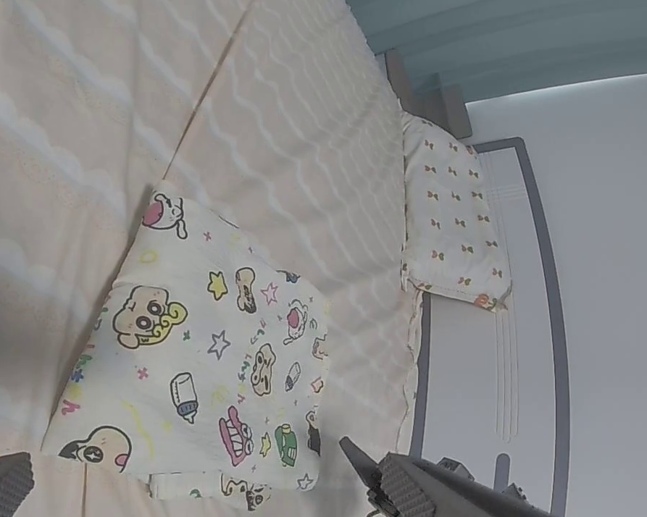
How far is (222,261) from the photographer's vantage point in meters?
0.278

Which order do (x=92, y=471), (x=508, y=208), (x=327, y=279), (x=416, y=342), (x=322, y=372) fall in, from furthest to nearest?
(x=508, y=208)
(x=416, y=342)
(x=327, y=279)
(x=322, y=372)
(x=92, y=471)

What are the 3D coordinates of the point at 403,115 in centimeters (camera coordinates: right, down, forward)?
(30.6, -51.5, 137.0)

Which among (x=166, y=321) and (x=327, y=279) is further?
(x=327, y=279)

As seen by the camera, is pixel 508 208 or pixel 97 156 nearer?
pixel 97 156

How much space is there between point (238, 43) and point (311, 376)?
41.5 cm

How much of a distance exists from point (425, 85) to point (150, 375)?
189.7 cm

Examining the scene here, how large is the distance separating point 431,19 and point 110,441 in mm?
1771

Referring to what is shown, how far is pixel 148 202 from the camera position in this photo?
0.263 metres

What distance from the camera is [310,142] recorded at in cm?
57.5

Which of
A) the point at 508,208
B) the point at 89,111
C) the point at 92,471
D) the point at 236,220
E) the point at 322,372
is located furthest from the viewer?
the point at 508,208

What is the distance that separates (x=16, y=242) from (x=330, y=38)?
0.826m

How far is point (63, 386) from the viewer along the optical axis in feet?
0.589

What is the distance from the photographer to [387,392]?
835 millimetres

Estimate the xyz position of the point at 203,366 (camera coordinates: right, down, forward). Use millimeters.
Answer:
(-84, 79, 256)

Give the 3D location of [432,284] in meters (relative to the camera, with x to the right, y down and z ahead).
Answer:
(0.323, 0.075, 1.137)

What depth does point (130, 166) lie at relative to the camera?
0.251 m

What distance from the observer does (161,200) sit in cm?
24.5

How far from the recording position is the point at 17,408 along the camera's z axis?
153 mm

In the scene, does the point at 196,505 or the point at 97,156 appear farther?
the point at 196,505

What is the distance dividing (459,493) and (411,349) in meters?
1.079

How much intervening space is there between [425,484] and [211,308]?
208 millimetres

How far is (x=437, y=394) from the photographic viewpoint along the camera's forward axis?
1.153 meters
